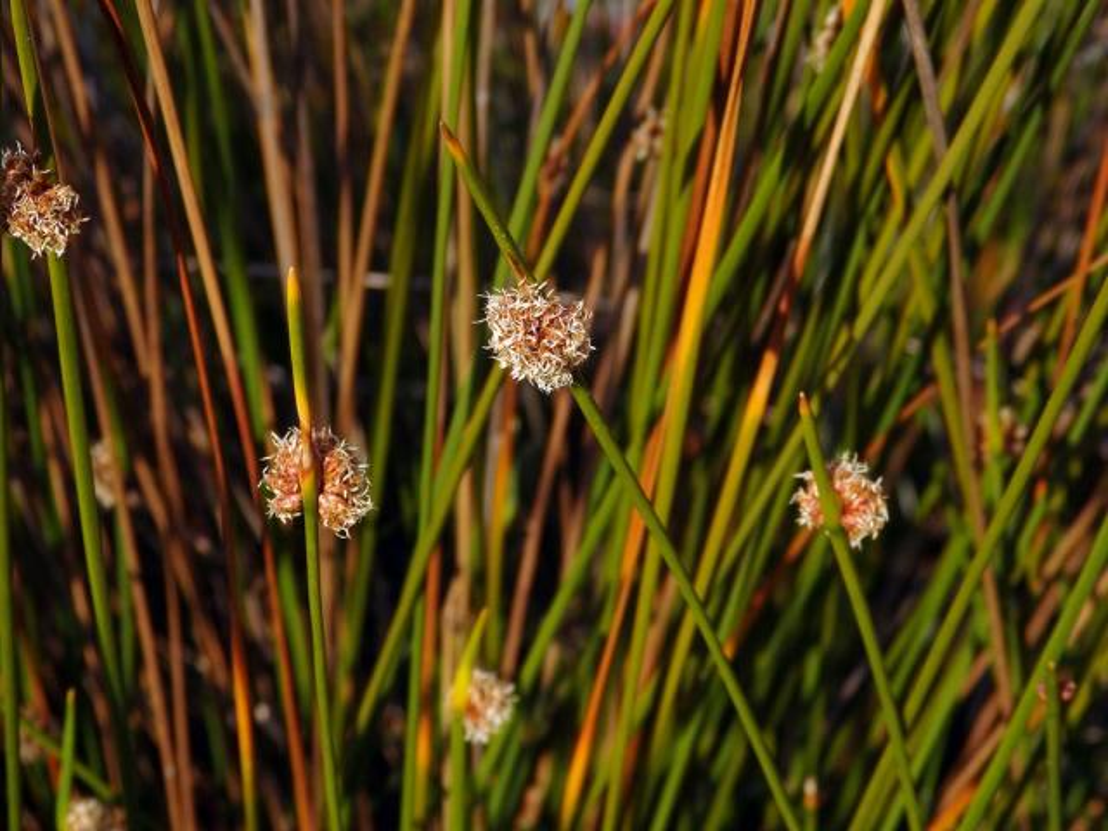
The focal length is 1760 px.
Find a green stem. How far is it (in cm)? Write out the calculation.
Pixel: (428, 544)
Edges: (359, 731), (497, 367)
Apparent size = √((497 − 359)² + (731 − 367)²) = 389 px
True size ≈ 5.8 cm
Depth = focal length × true size ÷ apparent size = 1760 × 5.8 ÷ 389 = 26.2 cm
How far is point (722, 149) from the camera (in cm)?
25.8
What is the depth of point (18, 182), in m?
0.235
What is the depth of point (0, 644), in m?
0.259
